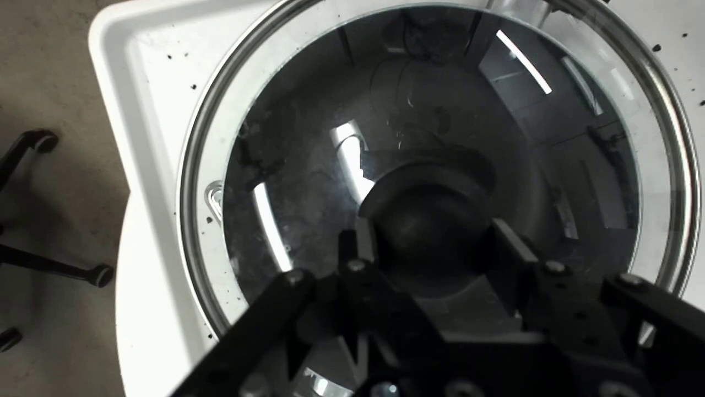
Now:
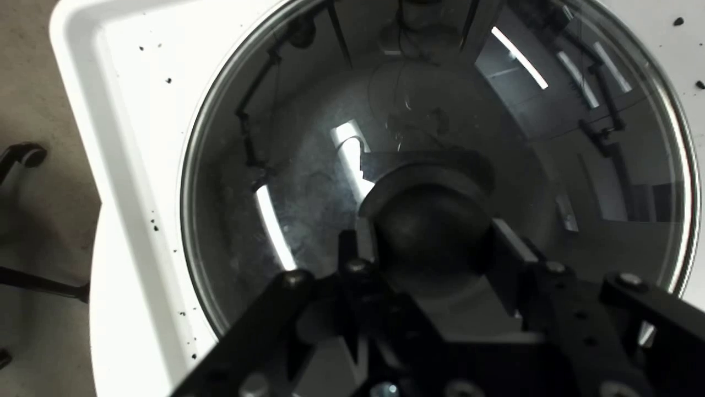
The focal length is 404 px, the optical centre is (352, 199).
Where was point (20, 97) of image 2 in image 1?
[33, 84]
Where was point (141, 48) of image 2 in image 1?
[169, 57]
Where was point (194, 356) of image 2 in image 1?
[209, 336]
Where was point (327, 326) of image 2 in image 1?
on the gripper
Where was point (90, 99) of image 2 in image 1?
[122, 102]
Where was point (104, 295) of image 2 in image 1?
[129, 279]
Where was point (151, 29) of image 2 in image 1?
[179, 40]
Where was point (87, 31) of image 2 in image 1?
[121, 40]
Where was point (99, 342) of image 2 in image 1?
[123, 322]
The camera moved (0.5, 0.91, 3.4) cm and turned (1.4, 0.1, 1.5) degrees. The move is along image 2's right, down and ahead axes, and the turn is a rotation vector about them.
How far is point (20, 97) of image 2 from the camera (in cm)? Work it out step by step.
Match in image 1: (33, 84)
Lens distortion: small
Corrected for the turn = (33, 84) rotated by (-1.4, -0.1, -1.5) degrees = (31, 103)
Shift in x = 31 − 20 = 11 px
Pixels from centre = 31 − 352 = -321 px
Depth = (focal length × move right − pixels from centre × move ahead) ÷ shift = (404 × 0.5 − (-321) × 3.4) ÷ 11 = (202 − (-1091.4)) ÷ 11 = 1293.4 ÷ 11 = 117.6 cm
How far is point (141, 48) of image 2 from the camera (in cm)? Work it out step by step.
Match in image 1: (169, 57)
Lens distortion: small
Corrected for the turn = (169, 57) rotated by (-1.4, -0.1, -1.5) degrees = (166, 73)
Shift in x = 166 − 141 = 25 px
Pixels from centre = 166 − 352 = -186 px
Depth = (focal length × move right − pixels from centre × move ahead) ÷ shift = (404 × 0.5 − (-186) × 3.4) ÷ 25 = (202 − (-632.4)) ÷ 25 = 834.4 ÷ 25 = 33.4 cm
